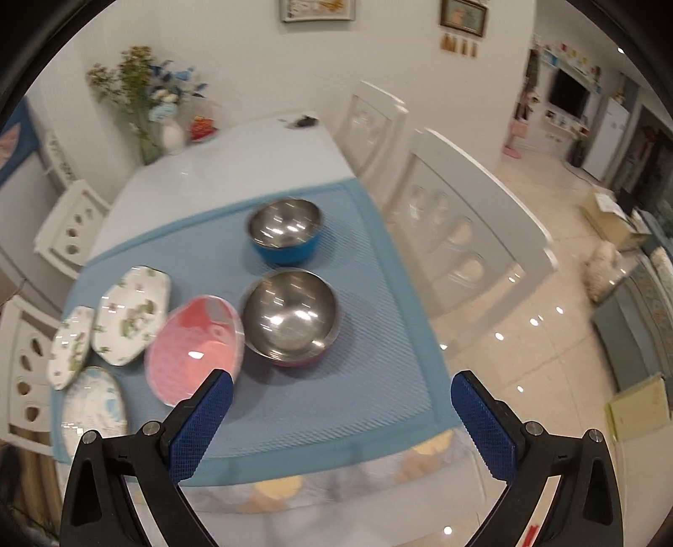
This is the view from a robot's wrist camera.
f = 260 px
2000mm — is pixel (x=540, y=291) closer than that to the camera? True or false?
true

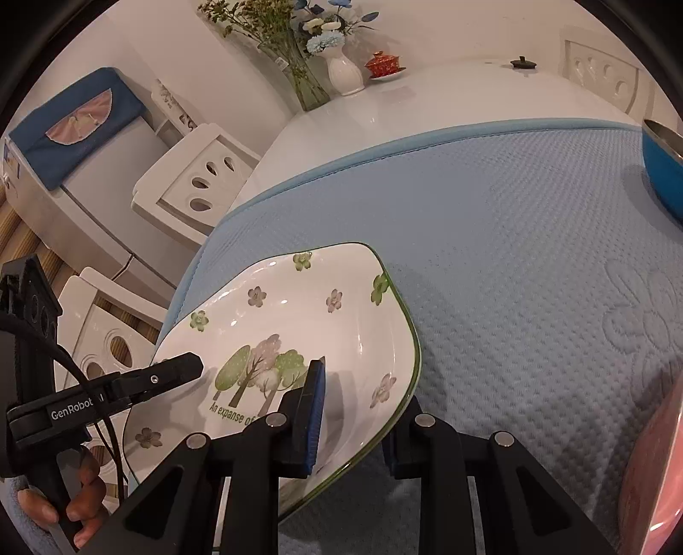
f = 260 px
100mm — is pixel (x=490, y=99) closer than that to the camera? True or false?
false

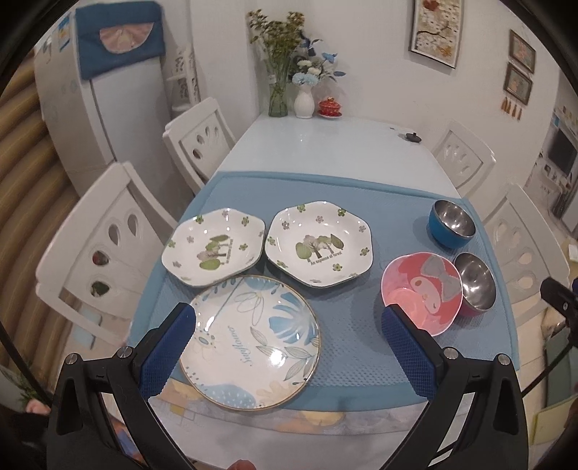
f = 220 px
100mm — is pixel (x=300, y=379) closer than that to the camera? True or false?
false

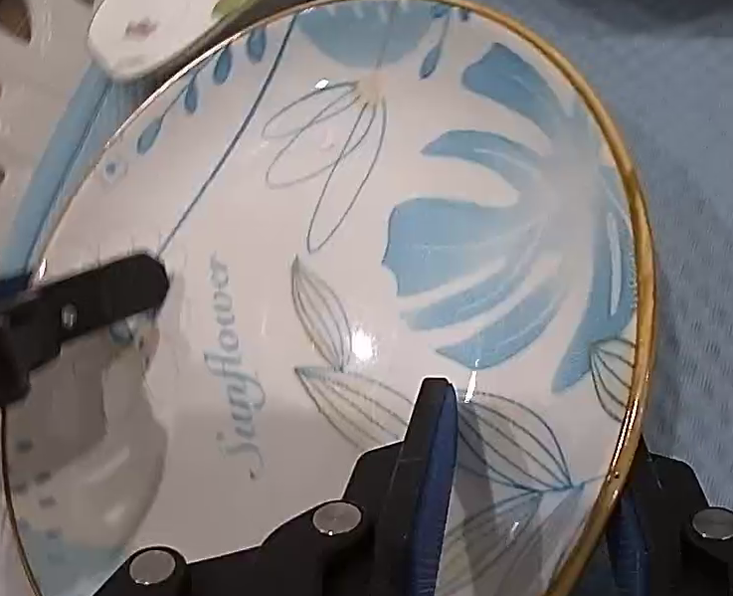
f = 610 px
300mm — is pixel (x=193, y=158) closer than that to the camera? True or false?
true

